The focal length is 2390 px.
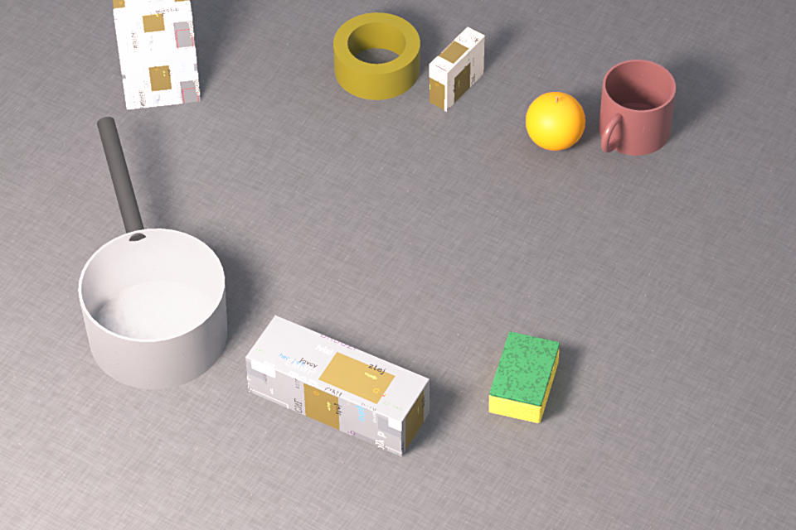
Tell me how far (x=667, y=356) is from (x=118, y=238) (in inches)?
26.20

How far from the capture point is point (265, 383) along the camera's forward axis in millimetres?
2770

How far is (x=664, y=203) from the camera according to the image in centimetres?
298.3

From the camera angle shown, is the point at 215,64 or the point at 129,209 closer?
the point at 129,209

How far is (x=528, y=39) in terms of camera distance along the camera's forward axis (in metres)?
3.168

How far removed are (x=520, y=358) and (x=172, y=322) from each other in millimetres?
423

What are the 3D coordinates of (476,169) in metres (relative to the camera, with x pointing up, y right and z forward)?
(0.121, 0.099, 3.022)

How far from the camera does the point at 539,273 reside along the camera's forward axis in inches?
114.66

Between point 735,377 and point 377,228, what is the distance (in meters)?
0.481

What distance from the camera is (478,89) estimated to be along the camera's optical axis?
3.110 meters

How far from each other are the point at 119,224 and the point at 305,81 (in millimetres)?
331

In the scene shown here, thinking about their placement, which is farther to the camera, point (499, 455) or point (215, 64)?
point (215, 64)

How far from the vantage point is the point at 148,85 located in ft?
10.050

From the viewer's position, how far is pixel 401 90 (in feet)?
10.173

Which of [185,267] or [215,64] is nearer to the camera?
[185,267]

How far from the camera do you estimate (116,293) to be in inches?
113.76

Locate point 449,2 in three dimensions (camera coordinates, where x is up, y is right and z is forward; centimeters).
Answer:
(35.4, 7.0, 321.4)
